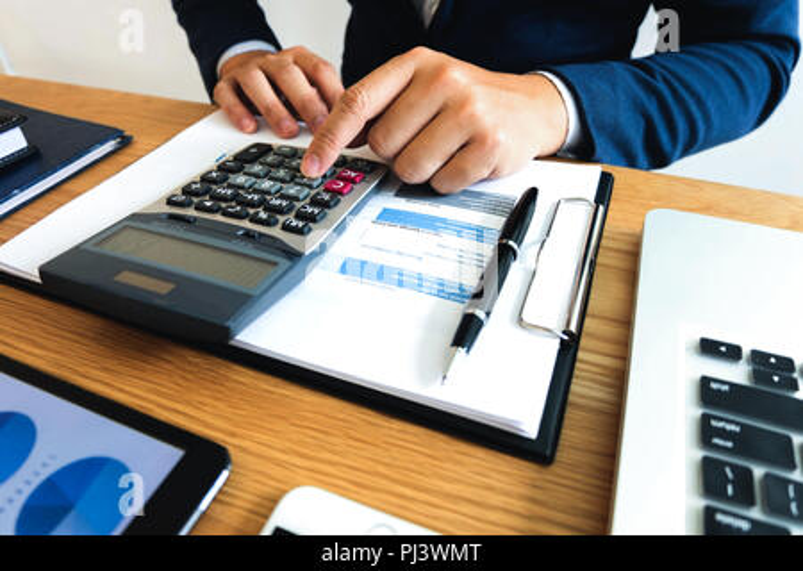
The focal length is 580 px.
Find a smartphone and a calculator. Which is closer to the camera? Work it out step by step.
Smartphone: pixel (332, 516), depth ≈ 19.9 cm
Calculator: pixel (215, 243), depth ≈ 28.2 cm
Compare the depths: 19.9 < 28.2
Answer: smartphone
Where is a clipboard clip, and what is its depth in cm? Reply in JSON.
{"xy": [562, 268], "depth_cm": 29.1}
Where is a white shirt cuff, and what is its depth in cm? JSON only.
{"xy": [570, 113], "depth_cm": 39.2}
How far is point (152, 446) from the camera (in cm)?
21.4
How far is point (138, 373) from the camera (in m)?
0.25
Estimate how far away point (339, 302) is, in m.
0.27
